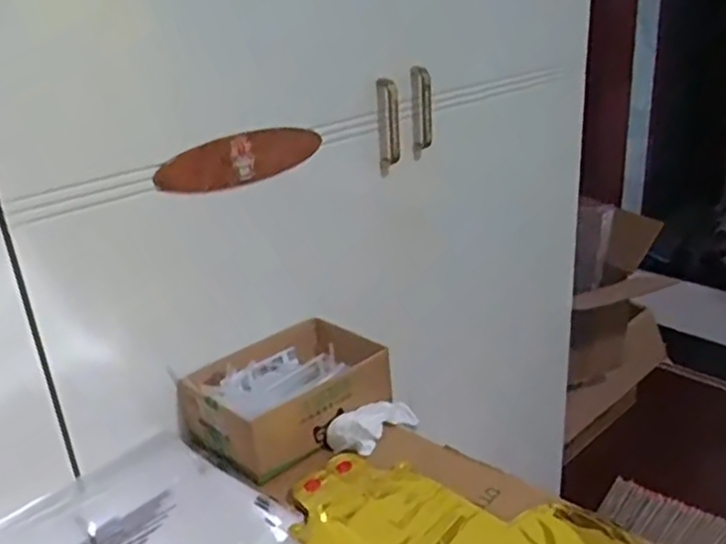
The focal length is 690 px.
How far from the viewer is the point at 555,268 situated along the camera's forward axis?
130.6 cm

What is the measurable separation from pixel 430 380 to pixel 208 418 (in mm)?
906

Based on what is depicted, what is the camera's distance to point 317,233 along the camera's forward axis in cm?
141.5

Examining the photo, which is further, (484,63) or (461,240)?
(461,240)

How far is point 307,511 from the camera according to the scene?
0.605m

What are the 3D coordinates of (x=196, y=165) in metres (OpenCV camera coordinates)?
(-0.158, -0.102, 0.671)

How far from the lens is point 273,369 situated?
787 mm

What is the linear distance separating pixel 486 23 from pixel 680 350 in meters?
2.187

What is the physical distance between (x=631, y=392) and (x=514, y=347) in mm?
683

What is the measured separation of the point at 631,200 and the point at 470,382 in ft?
4.478

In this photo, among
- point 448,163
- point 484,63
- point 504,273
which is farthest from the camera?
point 504,273

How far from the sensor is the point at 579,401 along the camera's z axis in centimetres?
184.9

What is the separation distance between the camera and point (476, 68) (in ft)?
3.450

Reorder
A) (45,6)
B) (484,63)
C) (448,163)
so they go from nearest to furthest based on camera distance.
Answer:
1. (45,6)
2. (484,63)
3. (448,163)

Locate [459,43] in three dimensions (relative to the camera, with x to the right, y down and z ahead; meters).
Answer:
(0.145, -0.343, 1.030)

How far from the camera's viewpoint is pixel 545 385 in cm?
150.2

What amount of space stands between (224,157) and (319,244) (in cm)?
73.3

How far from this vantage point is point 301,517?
23.59 inches

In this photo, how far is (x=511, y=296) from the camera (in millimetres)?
1377

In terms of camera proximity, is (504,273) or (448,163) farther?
(504,273)

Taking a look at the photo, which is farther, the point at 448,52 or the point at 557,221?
the point at 557,221

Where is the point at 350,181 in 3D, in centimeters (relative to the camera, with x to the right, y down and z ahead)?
(-2.4, -17.6, 134.3)

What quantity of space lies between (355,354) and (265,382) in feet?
0.341
